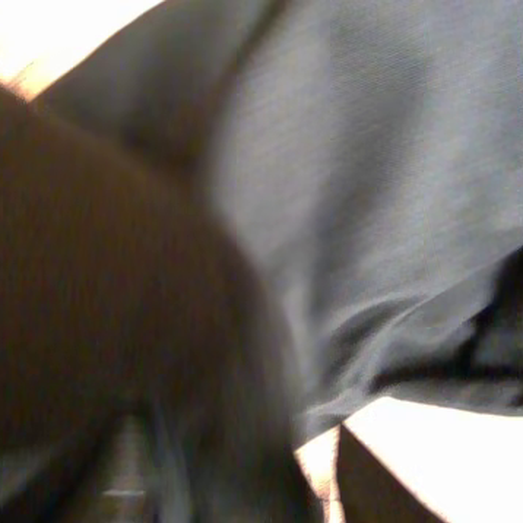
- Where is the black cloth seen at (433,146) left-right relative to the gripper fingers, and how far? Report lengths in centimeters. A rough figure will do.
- 6 centimeters right, roughly.
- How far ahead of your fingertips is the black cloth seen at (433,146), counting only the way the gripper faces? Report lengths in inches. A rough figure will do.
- Around 3 inches forward.
